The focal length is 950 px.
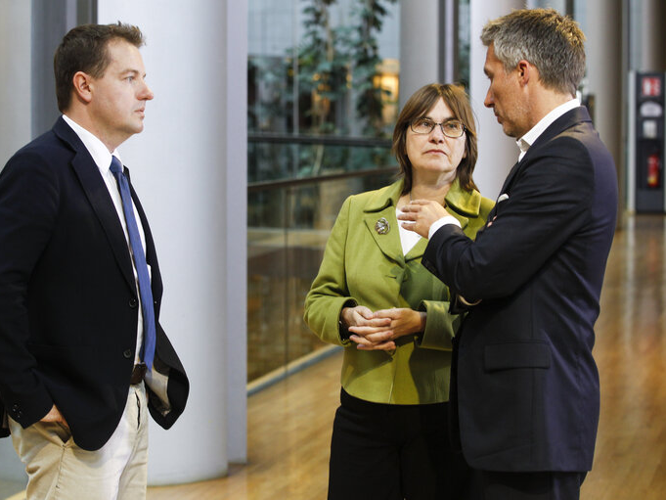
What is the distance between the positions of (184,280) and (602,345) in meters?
4.18

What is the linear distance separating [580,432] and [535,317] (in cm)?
28

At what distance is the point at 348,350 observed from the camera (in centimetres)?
266

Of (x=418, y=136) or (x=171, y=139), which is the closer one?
(x=418, y=136)

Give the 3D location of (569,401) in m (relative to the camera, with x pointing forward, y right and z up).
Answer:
(2.10, 0.52, -0.33)

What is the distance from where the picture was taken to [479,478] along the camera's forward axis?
2448 mm

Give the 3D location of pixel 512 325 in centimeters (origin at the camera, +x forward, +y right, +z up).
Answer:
(208, 39, -16)

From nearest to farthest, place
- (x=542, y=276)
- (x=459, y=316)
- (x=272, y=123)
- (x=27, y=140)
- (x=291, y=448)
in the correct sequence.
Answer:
(x=542, y=276)
(x=459, y=316)
(x=27, y=140)
(x=291, y=448)
(x=272, y=123)

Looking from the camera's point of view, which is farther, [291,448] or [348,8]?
[348,8]

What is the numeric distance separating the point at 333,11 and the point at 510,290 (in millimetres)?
13816

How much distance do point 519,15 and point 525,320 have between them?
69 centimetres

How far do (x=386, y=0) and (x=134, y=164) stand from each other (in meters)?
12.5

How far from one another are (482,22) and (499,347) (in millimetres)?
4999

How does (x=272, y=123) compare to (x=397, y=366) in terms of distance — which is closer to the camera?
(x=397, y=366)

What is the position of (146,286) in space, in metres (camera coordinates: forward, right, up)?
(2.25, -0.45, -0.09)

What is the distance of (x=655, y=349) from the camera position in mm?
7209

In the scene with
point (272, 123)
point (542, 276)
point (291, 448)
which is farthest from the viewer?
point (272, 123)

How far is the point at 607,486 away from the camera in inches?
175

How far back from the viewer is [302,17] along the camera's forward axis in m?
15.2

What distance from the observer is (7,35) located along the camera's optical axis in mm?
3894

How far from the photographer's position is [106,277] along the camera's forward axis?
2.12 metres

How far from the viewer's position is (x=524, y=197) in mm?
2032

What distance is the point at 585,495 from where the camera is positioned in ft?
14.2
